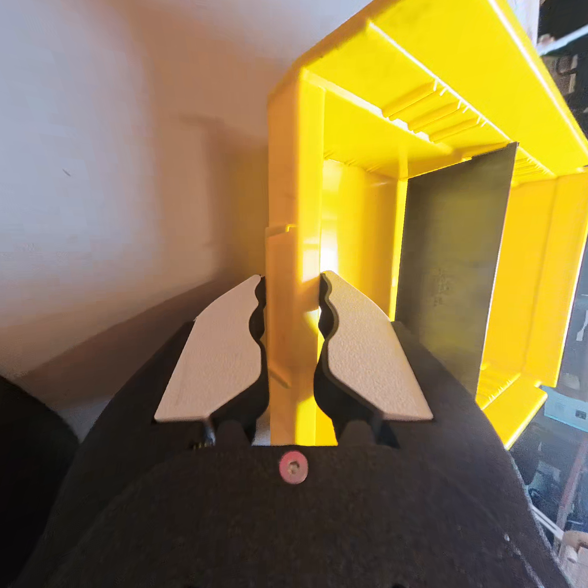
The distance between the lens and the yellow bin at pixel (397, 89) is 0.111 m.
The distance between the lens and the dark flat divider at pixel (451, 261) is 0.196 m.
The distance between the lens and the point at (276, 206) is 0.117 m.
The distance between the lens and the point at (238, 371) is 0.074 m.
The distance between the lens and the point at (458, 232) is 0.191 m.
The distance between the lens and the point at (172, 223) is 0.125 m.
